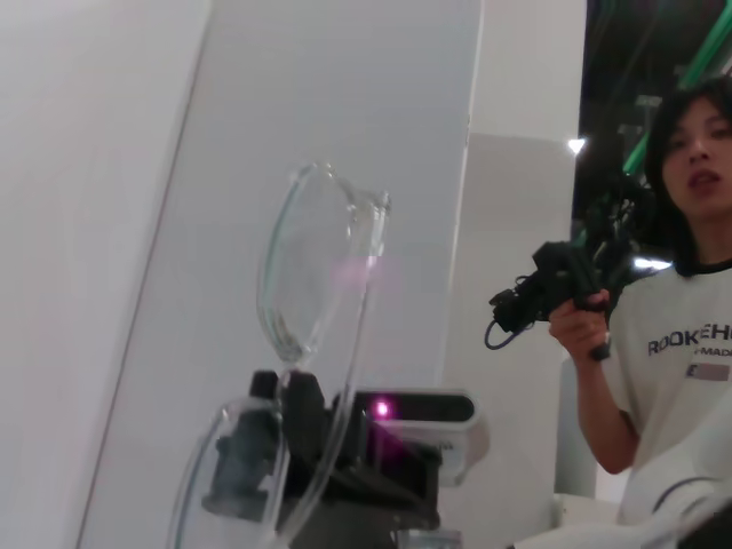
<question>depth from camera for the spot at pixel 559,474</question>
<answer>2.029 m</answer>
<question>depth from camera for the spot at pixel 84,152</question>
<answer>0.718 m</answer>
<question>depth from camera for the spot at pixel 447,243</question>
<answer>0.907 m</answer>
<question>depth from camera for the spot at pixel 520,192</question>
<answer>2.086 m</answer>
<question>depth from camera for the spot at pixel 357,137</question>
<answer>0.951 m</answer>
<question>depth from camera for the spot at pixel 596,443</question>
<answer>1.124 m</answer>
